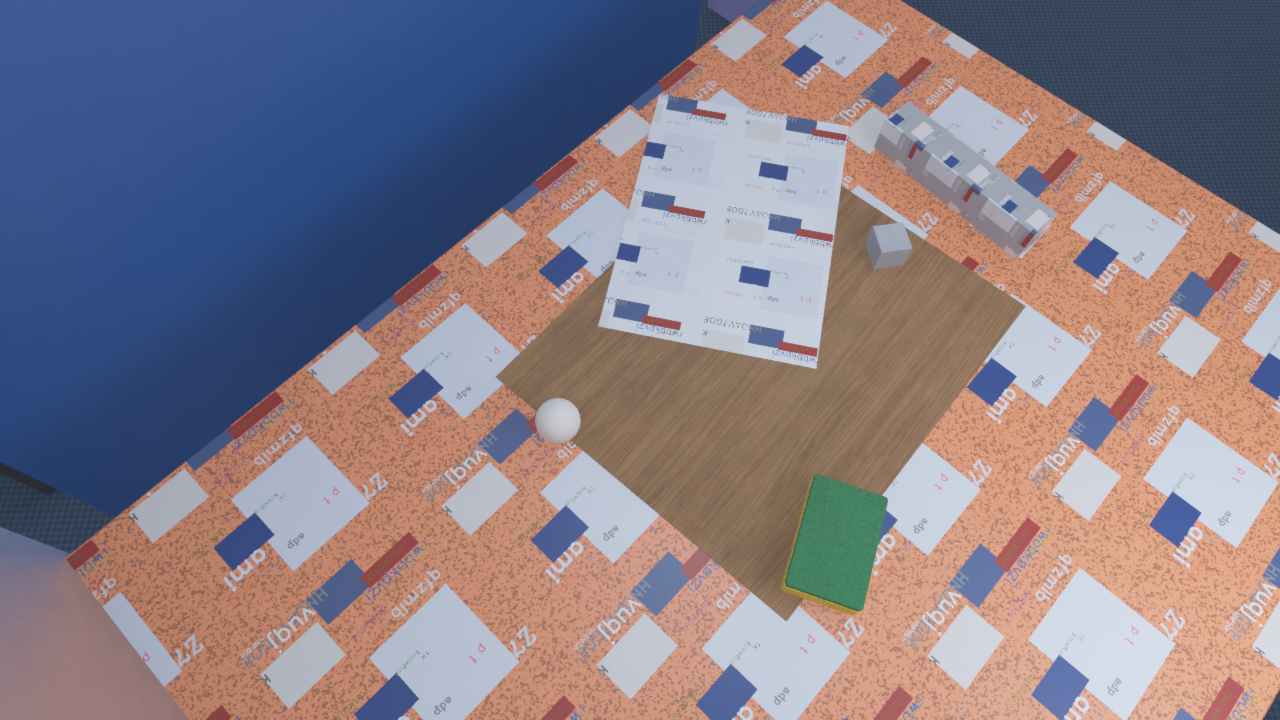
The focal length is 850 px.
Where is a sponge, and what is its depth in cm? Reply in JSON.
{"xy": [835, 545], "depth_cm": 70.0}
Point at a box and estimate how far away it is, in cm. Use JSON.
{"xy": [963, 180], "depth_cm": 84.1}
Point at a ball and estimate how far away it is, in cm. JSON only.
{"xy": [557, 420], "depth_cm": 73.1}
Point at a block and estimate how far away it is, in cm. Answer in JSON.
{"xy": [888, 245], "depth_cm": 82.1}
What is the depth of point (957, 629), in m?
0.699
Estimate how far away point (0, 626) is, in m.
0.528
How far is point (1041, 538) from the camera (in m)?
0.732
